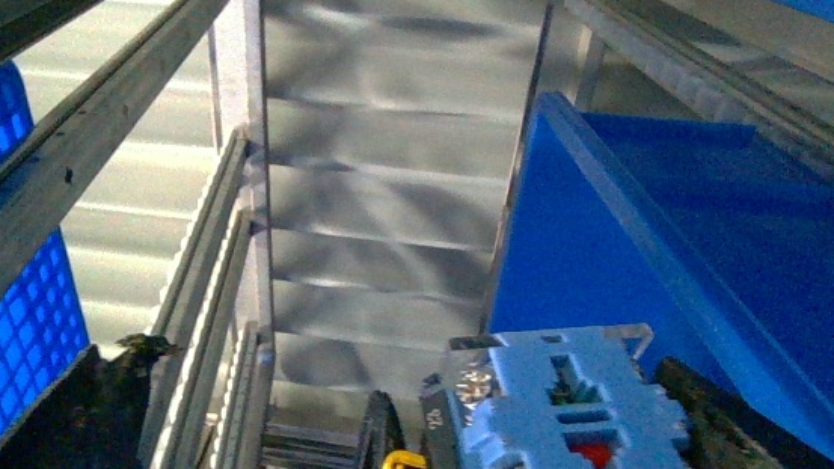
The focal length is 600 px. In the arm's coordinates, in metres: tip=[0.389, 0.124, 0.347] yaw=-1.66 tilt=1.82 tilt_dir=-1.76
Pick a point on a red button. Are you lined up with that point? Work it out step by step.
Red button: pixel (597, 454)
Spot straight below the gripper: (459, 381)
Gap right in the image ≈ -0.009 m (measured in the arm's xy plane; from this camera angle, the point appears right of the landing spot)
Gap up in the image ≈ 0.001 m
Image right, in the arm's axes = (cos(yaw), sin(yaw)) = (cos(-1.66), sin(-1.66)) = (-0.089, -0.996)
Image up, in the arm's axes = (-sin(yaw), cos(yaw)) = (0.996, -0.089)
Move = gap right × image right + gap up × image up = -0.009 × (-0.089, -0.996) + 0.001 × (0.996, -0.089) = (0.002, 0.009) m
New position = tip + move = (0.389, 0.124) + (0.002, 0.009) = (0.391, 0.133) m
Length of the move = √(0.002² + 0.009²) = 0.009 m
Lined up (within 0.02 m)? 0.009 < 0.02, so yes
